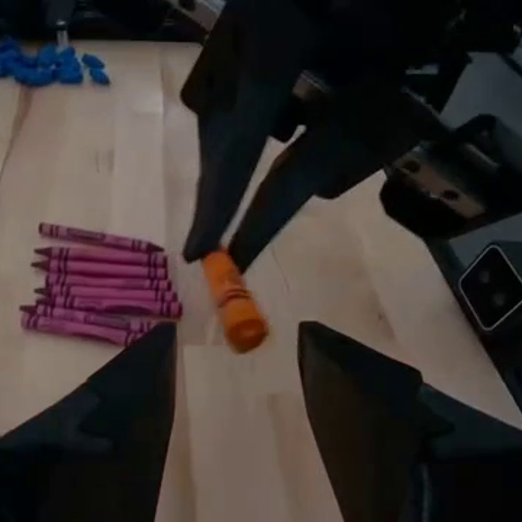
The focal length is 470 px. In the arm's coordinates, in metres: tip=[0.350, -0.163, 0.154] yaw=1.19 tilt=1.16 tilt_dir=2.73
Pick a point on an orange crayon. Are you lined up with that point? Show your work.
Orange crayon: pixel (234, 299)
Going straight down, the gripper lands at: (246, 346)
Offset right in the picture ≈ -0.005 m
Offset up in the picture ≈ 0.001 m
Picture right, in the arm's axes = (cos(yaw), sin(yaw)) = (cos(1.19), sin(1.19)) = (0.372, 0.928)
Picture up, in the arm's axes = (-sin(yaw), cos(yaw)) = (-0.928, 0.372)
Move = offset right × picture right + offset up × picture up = -0.005 × (0.372, 0.928) + 0.001 × (-0.928, 0.372) = (-0.003, -0.004) m
Goal = tip + move = (0.350, -0.163) + (-0.003, -0.004) = (0.347, -0.167) m
Length of the move = √((-0.003)² + (-0.004)²) = 0.005 m
Lined up (within 0.02 m)? 0.005 < 0.02, so yes
